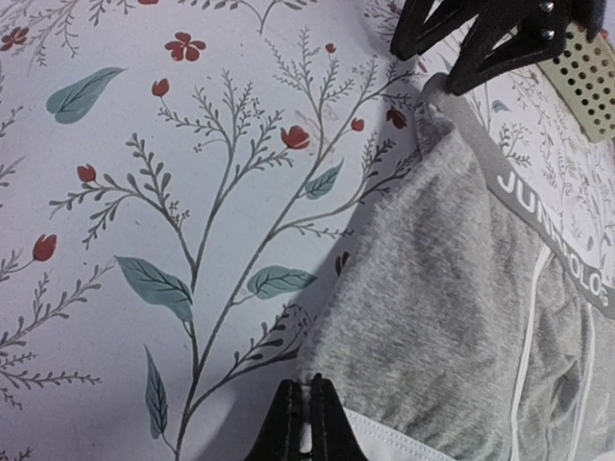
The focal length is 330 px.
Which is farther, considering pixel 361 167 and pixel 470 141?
pixel 470 141

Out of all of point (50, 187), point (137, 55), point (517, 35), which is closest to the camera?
point (50, 187)

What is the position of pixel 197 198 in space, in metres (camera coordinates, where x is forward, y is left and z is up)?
(0.103, 0.035, 0.009)

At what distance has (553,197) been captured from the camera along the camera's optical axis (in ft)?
0.64

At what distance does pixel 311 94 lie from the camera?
13.0cm

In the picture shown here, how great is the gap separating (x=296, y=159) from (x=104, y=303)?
0.08 metres

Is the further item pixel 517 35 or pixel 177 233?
pixel 517 35

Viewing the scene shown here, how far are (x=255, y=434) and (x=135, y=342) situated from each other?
0.156ft

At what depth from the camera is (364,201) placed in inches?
4.99

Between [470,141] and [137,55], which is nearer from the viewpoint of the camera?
[137,55]

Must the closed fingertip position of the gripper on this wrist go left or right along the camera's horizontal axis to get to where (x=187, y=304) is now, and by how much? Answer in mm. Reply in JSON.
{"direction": "left", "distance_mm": 36}

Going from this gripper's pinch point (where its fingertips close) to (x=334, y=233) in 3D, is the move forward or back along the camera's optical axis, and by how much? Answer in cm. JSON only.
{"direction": "forward", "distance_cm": 2.5}

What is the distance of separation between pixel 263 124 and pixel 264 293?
0.06m

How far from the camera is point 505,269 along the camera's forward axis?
0.14m

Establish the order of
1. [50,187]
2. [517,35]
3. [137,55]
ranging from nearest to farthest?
[50,187] → [137,55] → [517,35]

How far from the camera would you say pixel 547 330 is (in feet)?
0.46

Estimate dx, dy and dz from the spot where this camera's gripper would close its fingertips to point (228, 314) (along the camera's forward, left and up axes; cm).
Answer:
(0.4, 2.4, 2.4)

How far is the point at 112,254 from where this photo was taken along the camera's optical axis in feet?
0.29

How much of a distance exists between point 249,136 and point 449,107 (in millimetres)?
105

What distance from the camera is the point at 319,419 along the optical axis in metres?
0.07

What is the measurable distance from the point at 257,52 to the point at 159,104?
0.160 ft

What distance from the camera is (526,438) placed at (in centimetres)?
12.1

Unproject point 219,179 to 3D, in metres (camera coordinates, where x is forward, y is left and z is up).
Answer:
(0.107, 0.029, 0.016)

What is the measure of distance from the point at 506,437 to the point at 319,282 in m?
0.12

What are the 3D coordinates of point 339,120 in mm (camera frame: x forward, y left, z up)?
(132, -15, 44)

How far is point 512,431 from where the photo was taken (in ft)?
0.39

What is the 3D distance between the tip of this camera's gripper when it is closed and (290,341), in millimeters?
17
